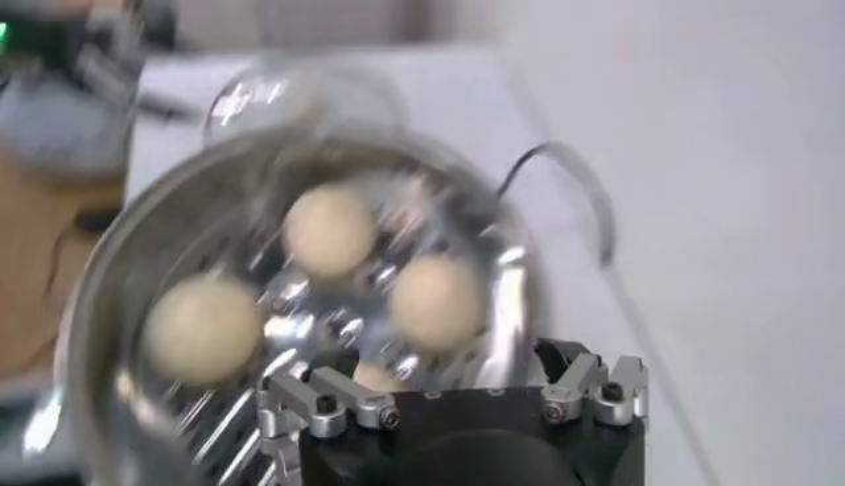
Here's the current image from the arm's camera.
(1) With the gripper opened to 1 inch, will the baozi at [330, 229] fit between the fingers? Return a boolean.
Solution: False
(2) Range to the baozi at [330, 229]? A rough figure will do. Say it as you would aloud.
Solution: Fourteen inches.
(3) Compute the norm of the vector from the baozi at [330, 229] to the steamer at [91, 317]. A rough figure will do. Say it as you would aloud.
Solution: Six inches.
